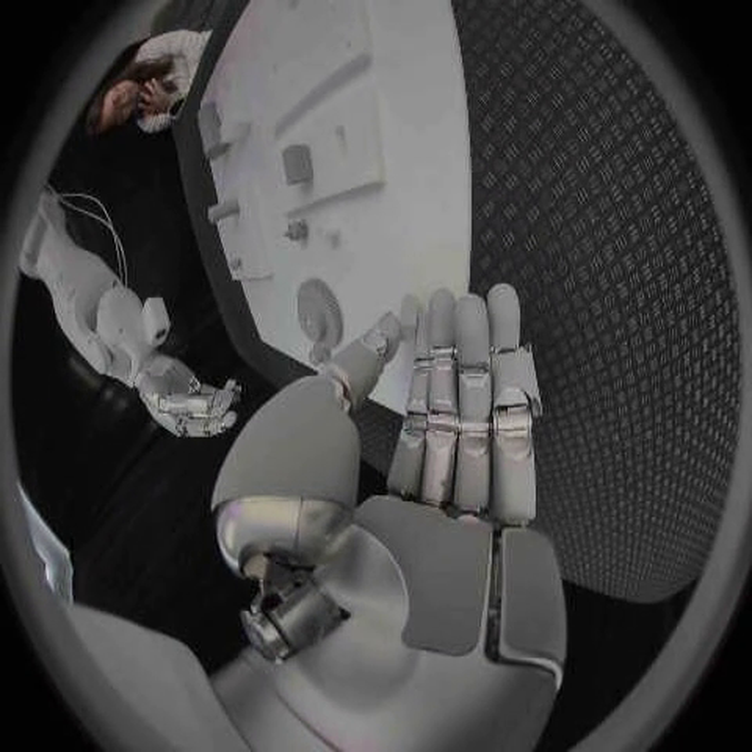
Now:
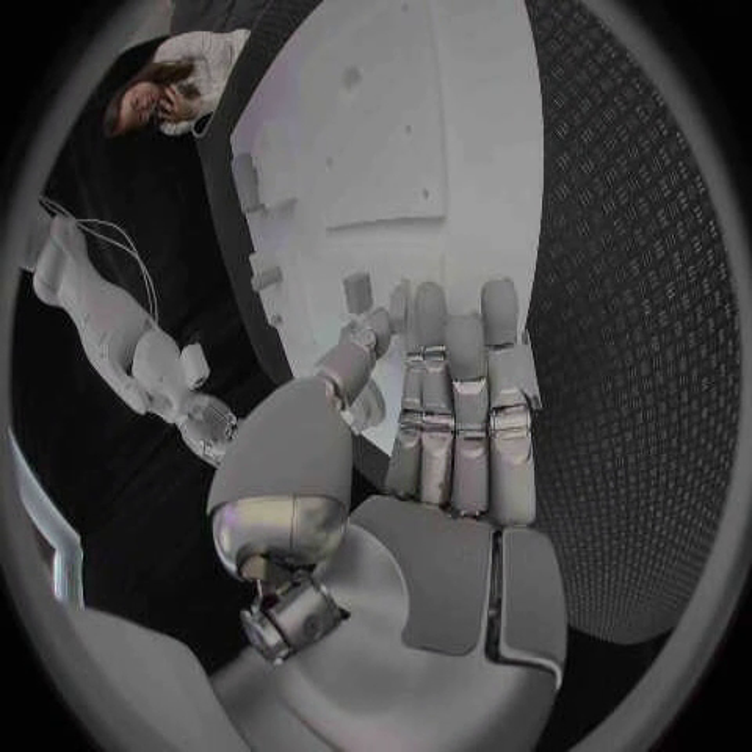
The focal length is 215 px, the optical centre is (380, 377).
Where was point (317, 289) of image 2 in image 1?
[269, 203]
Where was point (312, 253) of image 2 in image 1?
[264, 168]
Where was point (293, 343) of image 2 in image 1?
[255, 289]
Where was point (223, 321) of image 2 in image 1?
[199, 310]
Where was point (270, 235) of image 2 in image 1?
[231, 177]
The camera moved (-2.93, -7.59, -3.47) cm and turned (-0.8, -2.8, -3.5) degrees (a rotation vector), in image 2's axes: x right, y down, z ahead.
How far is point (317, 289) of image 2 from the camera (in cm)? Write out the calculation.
In image 1: (269, 203)
Lens distortion: too large to triangulate
Depth by eye: about 21.1 cm
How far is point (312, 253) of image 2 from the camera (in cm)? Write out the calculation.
In image 1: (264, 168)
Lens distortion: too large to triangulate
Depth by eye: about 19.2 cm
